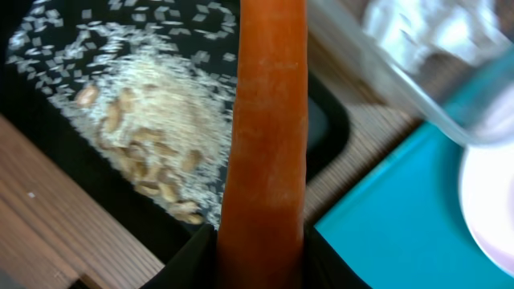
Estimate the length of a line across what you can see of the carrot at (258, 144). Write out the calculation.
Physical span ≈ 2.2 cm
Edge pixels: (232, 143), (306, 146)
Span in the image = √((306 - 232)² + (146 - 143)²) = 74 px
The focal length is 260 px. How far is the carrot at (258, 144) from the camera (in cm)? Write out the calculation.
Depth = focal length · physical span / span in the image = 260 · 2.2 / 74 = 7.7 cm
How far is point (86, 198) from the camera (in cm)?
25.3
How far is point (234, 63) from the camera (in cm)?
21.0
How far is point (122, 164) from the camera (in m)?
0.232
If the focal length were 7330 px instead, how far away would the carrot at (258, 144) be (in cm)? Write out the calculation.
Depth = focal length · physical span / span in the image = 7330 · 2.2 / 74 = 217.9 cm
